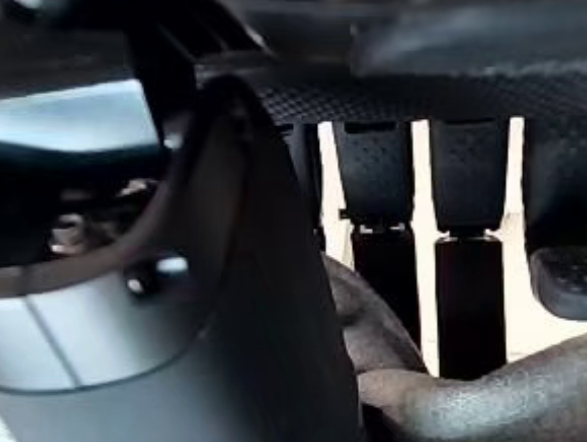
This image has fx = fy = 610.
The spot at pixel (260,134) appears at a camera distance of 6.4 centimeters.
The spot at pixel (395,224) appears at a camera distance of 13.8 centimeters.
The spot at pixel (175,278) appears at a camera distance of 5.0 centimeters.
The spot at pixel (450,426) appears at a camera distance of 9.0 centimeters.
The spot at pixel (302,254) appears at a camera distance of 6.7 centimeters.
